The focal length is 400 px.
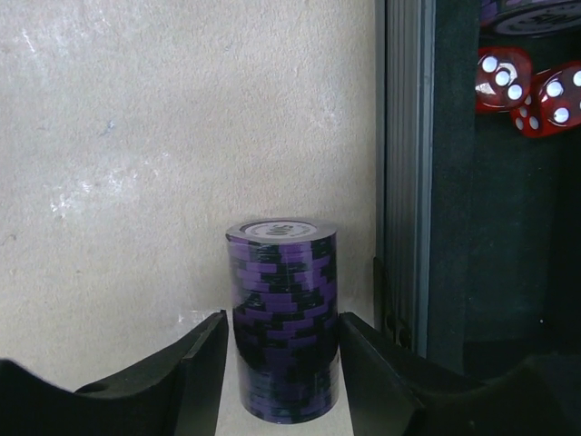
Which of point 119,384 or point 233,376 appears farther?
point 233,376

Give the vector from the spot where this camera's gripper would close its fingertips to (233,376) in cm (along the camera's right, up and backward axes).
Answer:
(-2.3, -3.4, -3.1)

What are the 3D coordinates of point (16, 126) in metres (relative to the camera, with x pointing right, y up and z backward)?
(-0.105, 0.035, -0.150)

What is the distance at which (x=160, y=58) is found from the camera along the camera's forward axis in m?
0.15

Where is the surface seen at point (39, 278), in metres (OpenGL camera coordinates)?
(-0.105, -0.025, -0.162)

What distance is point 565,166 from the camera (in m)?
0.13

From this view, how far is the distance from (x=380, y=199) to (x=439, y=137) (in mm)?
42

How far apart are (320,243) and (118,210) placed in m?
0.09

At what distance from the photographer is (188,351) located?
0.315 feet

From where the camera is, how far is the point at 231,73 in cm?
15.0

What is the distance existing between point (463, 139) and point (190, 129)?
0.10 m

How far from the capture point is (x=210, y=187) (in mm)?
159

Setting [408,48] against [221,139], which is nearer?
[408,48]

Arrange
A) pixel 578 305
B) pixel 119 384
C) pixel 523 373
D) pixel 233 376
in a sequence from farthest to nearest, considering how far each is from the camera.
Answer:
1. pixel 233 376
2. pixel 578 305
3. pixel 119 384
4. pixel 523 373

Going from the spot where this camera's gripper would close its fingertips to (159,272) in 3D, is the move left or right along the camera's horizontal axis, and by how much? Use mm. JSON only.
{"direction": "left", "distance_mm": 52}

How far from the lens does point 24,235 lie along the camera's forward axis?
0.16 metres

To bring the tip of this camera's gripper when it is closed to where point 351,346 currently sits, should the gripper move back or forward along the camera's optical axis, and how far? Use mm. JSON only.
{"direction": "back", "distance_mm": 31}

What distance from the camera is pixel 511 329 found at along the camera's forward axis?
14.4cm

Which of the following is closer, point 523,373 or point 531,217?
point 523,373

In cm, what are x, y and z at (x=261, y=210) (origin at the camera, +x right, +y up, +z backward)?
(-1.2, 0.3, -16.2)

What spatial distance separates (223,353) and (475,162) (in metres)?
0.10

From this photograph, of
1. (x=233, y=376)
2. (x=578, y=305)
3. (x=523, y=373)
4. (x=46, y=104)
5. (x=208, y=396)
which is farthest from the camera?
(x=233, y=376)

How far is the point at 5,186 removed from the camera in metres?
0.15

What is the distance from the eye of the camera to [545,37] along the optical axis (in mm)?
119

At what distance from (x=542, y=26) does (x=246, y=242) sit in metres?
0.10

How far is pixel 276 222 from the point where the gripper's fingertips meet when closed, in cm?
3.8

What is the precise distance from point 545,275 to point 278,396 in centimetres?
10.4
